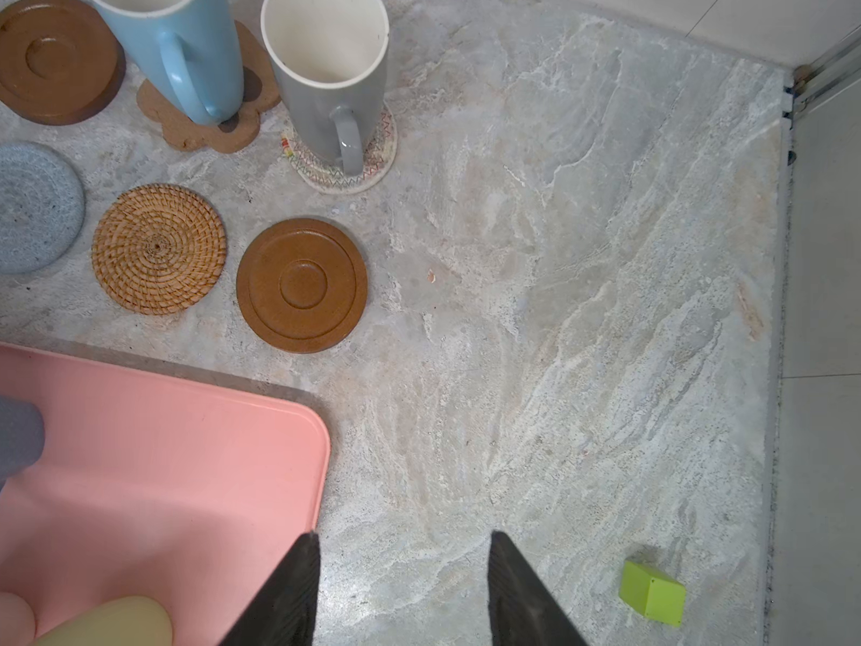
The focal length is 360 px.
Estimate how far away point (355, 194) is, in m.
0.334
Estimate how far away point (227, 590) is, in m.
0.282
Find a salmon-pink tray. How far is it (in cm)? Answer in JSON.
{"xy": [164, 503], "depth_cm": 28.6}
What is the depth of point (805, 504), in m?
0.354
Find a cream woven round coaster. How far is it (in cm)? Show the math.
Pixel: (160, 240)
Edge pixels: (106, 212), (211, 287)
Size in pixels = sqrt((211 - 106)**2 + (287 - 212)**2) = 129 px
Real size ~ 10.7 cm
Depth = focal length * real size / size in pixels = 360 * 10.7 / 129 = 29.9 cm
